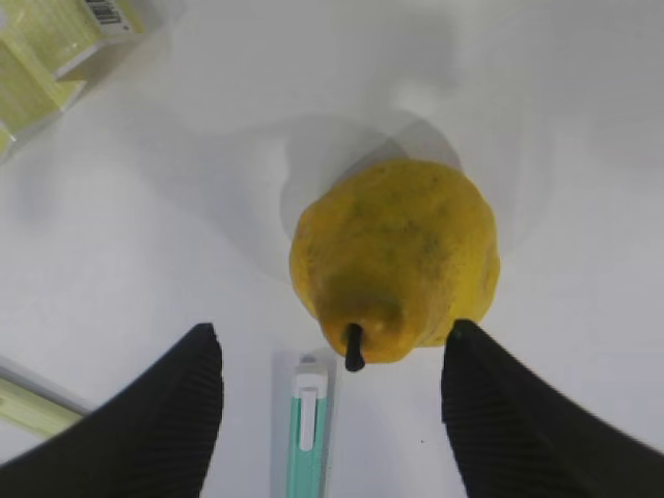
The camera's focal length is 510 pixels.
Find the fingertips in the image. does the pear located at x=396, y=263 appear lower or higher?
higher

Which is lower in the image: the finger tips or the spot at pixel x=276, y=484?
the spot at pixel x=276, y=484

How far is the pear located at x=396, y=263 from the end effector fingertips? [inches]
1.4

